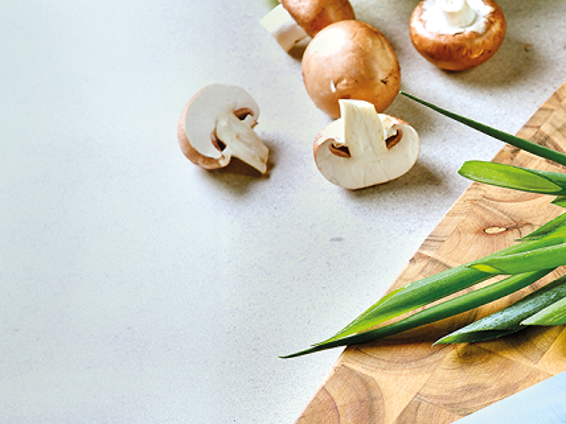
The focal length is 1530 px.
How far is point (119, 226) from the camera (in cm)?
75.0
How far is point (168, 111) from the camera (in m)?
0.797
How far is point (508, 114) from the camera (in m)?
0.764
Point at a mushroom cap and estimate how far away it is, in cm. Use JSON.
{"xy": [351, 66], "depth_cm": 72.2}
